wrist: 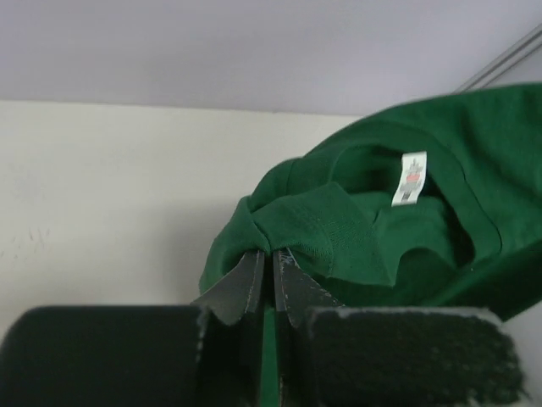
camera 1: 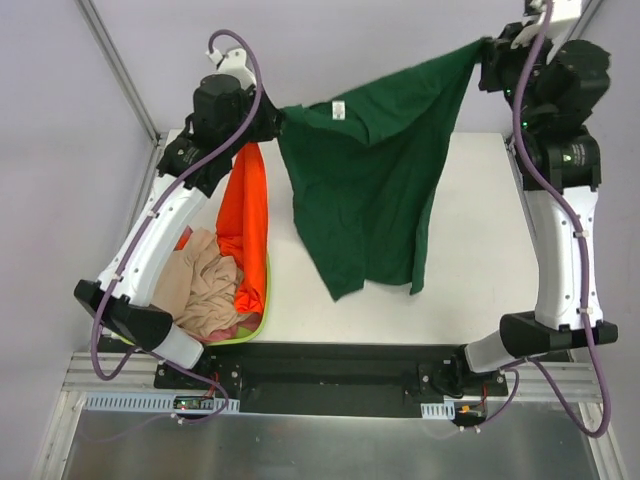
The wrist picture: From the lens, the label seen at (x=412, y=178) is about 23.0 centimetres away.
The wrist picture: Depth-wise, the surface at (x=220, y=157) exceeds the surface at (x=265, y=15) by 14.2 centimetres.
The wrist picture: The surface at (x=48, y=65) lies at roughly 47.4 centimetres from the camera.
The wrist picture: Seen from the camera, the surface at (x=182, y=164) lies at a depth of 57.9 centimetres.
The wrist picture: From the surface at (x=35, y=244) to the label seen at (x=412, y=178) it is 48.6 centimetres.
